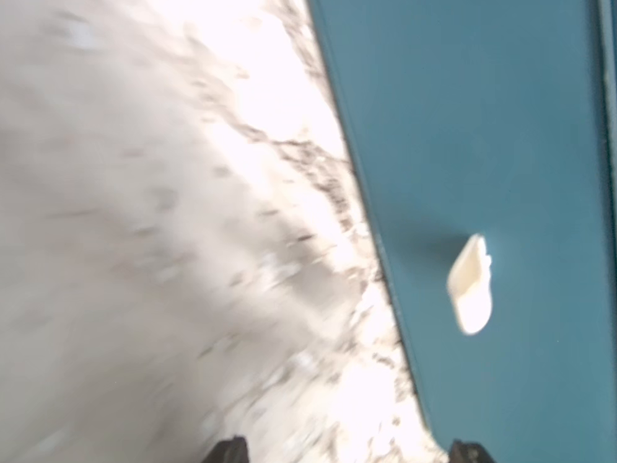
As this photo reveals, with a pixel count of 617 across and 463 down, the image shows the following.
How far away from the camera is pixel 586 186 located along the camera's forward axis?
0.092 metres

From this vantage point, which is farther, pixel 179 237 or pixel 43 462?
pixel 179 237

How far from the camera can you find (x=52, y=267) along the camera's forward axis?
78 mm

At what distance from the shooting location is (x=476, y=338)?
13.4cm

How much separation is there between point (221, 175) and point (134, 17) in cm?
3.6

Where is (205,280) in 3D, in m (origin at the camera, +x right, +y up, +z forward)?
(-0.024, -0.011, 0.101)

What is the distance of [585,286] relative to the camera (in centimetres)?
10.3

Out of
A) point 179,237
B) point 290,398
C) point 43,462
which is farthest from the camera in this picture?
point 290,398

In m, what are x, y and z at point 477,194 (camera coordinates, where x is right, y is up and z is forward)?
(0.048, 0.010, 0.113)

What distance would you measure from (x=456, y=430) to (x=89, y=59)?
16.2 cm

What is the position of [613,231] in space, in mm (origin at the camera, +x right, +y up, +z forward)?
(72, 0, 92)

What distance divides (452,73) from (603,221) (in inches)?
1.95

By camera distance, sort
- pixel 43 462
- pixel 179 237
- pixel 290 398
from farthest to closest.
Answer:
pixel 290 398 → pixel 179 237 → pixel 43 462

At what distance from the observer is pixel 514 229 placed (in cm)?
11.0

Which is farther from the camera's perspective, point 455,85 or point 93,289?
point 455,85

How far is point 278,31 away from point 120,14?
4.4cm

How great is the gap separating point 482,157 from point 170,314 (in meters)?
0.085

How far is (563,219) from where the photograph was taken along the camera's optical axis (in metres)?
0.100

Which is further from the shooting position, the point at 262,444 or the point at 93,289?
the point at 262,444

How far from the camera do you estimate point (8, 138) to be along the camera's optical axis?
0.074 metres

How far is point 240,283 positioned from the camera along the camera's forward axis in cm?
10.8

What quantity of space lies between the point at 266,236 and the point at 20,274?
0.054 m

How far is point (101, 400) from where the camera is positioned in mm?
83
